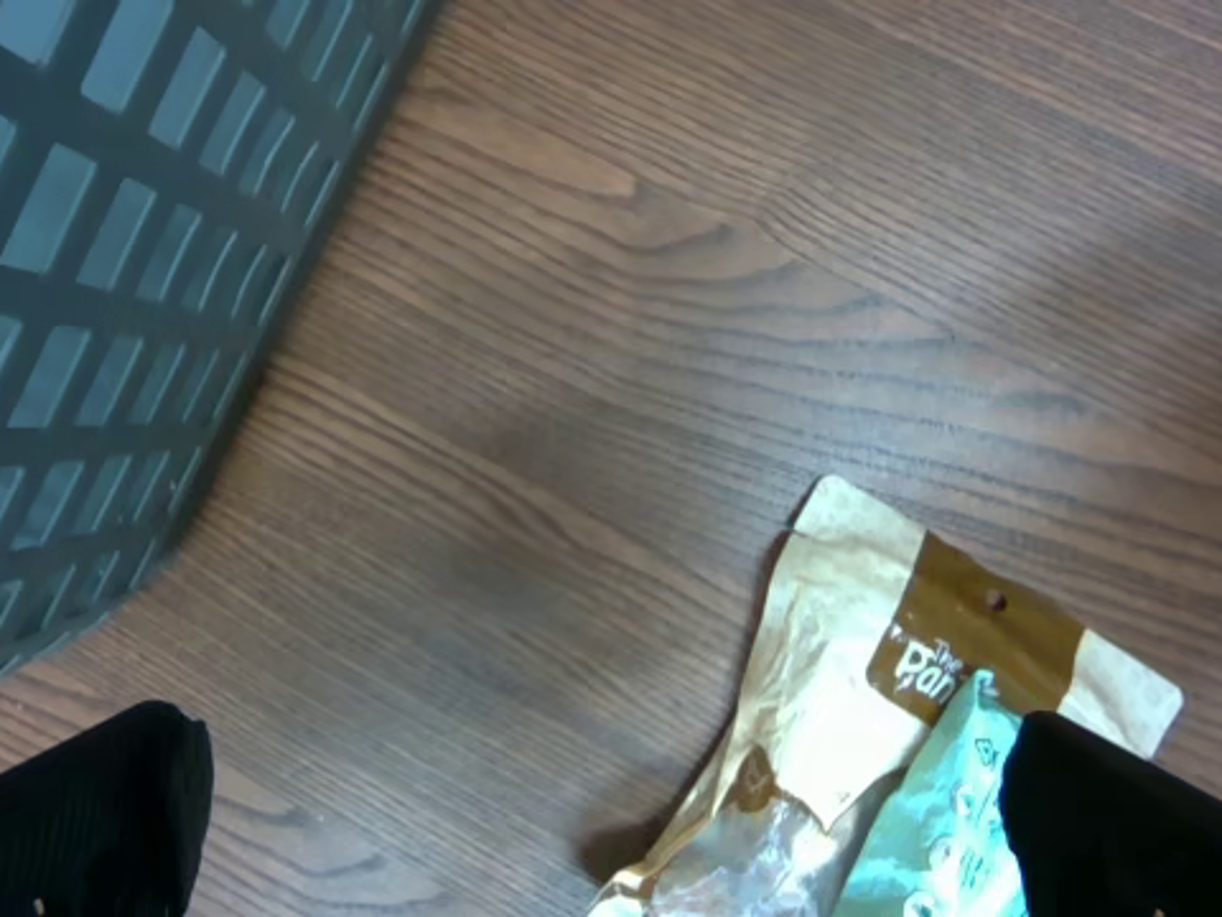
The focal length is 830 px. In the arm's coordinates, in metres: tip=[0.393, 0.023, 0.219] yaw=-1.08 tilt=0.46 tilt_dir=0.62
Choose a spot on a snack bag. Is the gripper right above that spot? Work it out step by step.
Snack bag: at (889, 615)
Going straight down, the gripper lands at: (628, 549)
Offset right in the image ≈ 0.093 m
Offset up in the image ≈ -0.019 m
Image right, in the arm's axes = (cos(yaw), sin(yaw)) = (cos(-1.08), sin(-1.08)) = (0.471, -0.882)
Image up, in the arm's axes = (-sin(yaw), cos(yaw)) = (0.882, 0.471)
Move = offset right * image right + offset up * image up = 0.093 * (0.471, -0.882) + (-0.019) * (0.882, 0.471) = (0.027, -0.091) m
New position = tip + move = (0.393, 0.023) + (0.027, -0.091) = (0.420, -0.068) m
Length of the move = sqrt(0.027^2 + (-0.091)^2) = 0.095 m
Lined up (within 0.02 m)? 0.095 >= 0.02, so no
